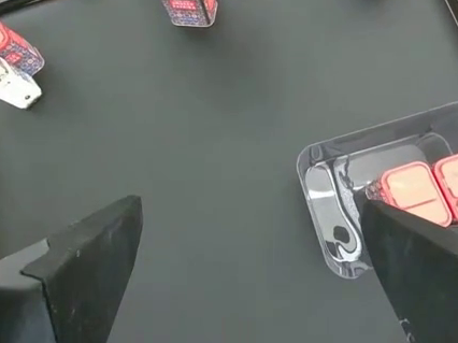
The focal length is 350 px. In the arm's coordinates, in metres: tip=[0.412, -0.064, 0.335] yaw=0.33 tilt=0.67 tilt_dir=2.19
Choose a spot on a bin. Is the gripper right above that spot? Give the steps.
Bin: at (342, 214)
Where the gripper would land: (293, 241)
Gap right in the image: about 0.061 m
Gap up in the image: about 0.032 m
Image right, in the arm's axes = (cos(yaw), sin(yaw)) = (cos(0.33), sin(0.33)) = (0.946, 0.324)
Image up, in the arm's axes = (-sin(yaw), cos(yaw)) = (-0.324, 0.946)
Move = gap right * image right + gap up * image up = 0.061 * (0.946, 0.324) + 0.032 * (-0.324, 0.946) = (0.047, 0.050) m
Goal = tip + move = (0.412, -0.064) + (0.047, 0.050) = (0.459, -0.014) m
Length of the move = sqrt(0.047^2 + 0.050^2) = 0.069 m
Lined up (within 0.02 m)? 0.069 >= 0.02, so no
